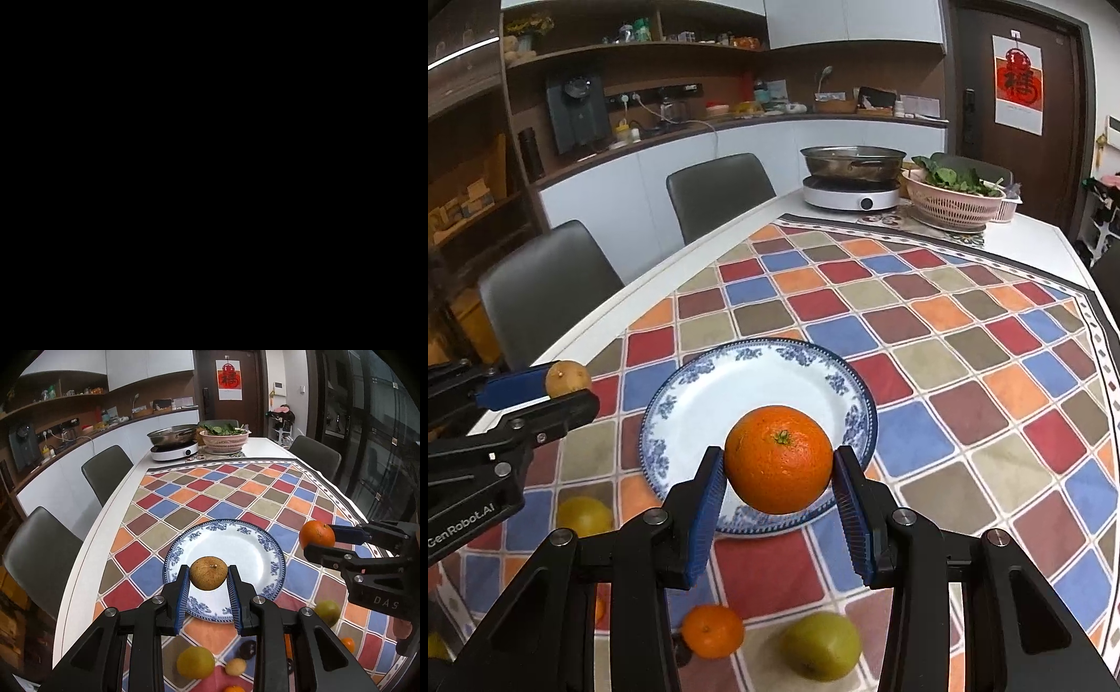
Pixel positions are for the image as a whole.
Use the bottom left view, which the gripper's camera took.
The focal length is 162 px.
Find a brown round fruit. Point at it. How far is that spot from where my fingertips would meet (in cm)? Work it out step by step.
Where the fingertips would meet: at (207, 570), depth ≈ 13.1 cm
Brown round fruit: at (208, 573), depth ≈ 10.1 cm
Ahead = object depth − fingertip depth = 10.1 − 13.1 = -3.0 cm
Right of the fingertips ≈ 0.1 cm
Down from the fingertips ≈ -0.6 cm
Distance = √(ahead² + right² + down²) = √((-3.0)² + 0.1² + (-0.6)²) = 3.1 cm
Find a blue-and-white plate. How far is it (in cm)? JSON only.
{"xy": [252, 550], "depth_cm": 30.5}
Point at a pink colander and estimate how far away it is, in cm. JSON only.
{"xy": [224, 440], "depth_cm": 64.2}
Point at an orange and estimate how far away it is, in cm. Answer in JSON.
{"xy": [316, 533], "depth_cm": 12.7}
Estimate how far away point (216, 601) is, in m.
0.24
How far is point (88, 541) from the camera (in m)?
0.36
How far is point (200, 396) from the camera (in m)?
1.61
